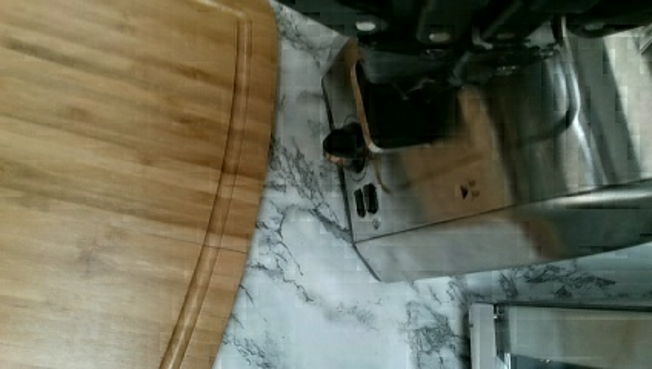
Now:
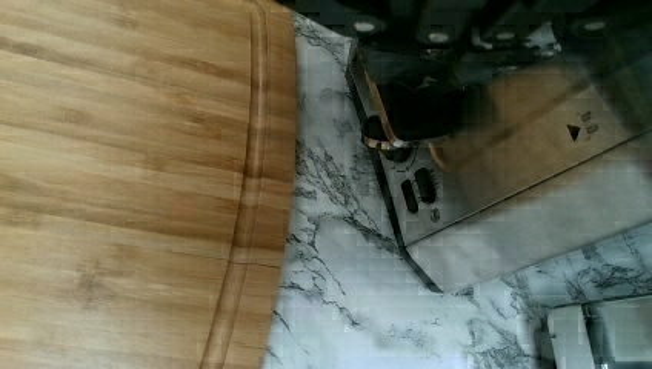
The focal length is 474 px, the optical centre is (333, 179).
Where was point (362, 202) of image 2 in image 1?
[326, 196]
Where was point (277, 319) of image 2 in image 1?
[243, 292]
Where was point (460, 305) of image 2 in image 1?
[402, 289]
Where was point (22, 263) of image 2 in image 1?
[33, 239]
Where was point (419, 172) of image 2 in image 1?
[366, 187]
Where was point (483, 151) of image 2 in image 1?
[409, 185]
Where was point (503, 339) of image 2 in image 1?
[436, 320]
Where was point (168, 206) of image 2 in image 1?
[154, 196]
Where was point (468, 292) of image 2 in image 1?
[409, 280]
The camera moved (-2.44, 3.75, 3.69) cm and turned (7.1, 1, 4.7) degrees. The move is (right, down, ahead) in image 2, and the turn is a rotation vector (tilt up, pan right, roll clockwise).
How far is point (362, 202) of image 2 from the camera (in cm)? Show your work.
Same point in image 1: (326, 196)
Lens distortion: small
Corrected for the turn = (326, 196) rotated by (-7.1, -1, -4.7) degrees = (321, 256)
Parallax in y = 256 - 202 = 54 px
Pixels from centre = 256 - 179 = 77 px
Depth = (focal length · move down - pixels from centre · move ahead) / parallax = (474 · 3.75 - 77 · 3.69) / 54 = (1777.5 - 284.13) / 54 = 1493.37 / 54 = 27.7 cm
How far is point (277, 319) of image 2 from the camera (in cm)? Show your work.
Same point in image 1: (243, 292)
Lens distortion: small
Corrected for the turn = (243, 292) rotated by (-7.1, -1, -4.7) degrees = (243, 365)
Parallax in y = 365 - 319 = 46 px
Pixels from centre = 365 - 179 = 186 px
Depth = (focal length · move down - pixels from centre · move ahead) / parallax = (474 · 3.75 - 186 · 3.69) / 46 = (1777.5 - 686.34) / 46 = 1091.16 / 46 = 23.7 cm
